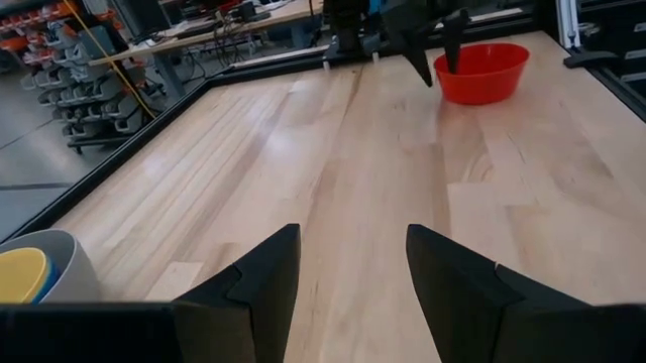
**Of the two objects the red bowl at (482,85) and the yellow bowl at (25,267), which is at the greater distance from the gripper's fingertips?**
red bowl

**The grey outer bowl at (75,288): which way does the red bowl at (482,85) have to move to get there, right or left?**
left

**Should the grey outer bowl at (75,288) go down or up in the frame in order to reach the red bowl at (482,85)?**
up

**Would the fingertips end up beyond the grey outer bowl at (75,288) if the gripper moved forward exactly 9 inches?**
Yep

